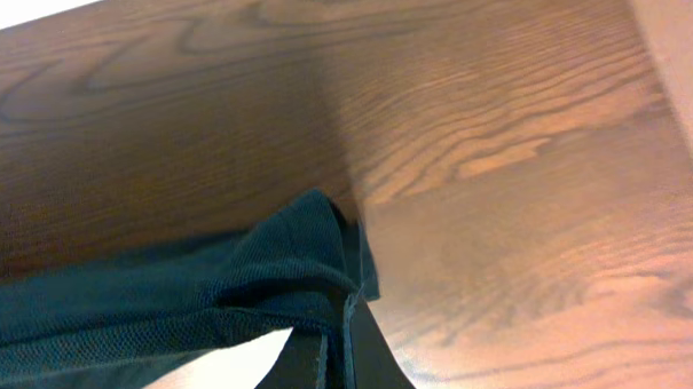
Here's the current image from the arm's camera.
Q: What's the distance to the spot at (197, 122) from the camera position?
Options: 447 millimeters | 952 millimeters
A: 447 millimeters
Q: I'm wondering how far the spot at (49, 37) is from the spot at (197, 122).
Options: 366 millimeters | 596 millimeters | 138 millimeters | 225 millimeters
A: 225 millimeters
Q: Report the depth value at the spot at (591, 181).
Options: 446 millimeters | 301 millimeters | 659 millimeters | 976 millimeters
A: 446 millimeters
Q: How far does the spot at (49, 37) lie from the point of view of this shot?
Options: 454 millimeters | 2091 millimeters | 211 millimeters | 974 millimeters
A: 454 millimeters
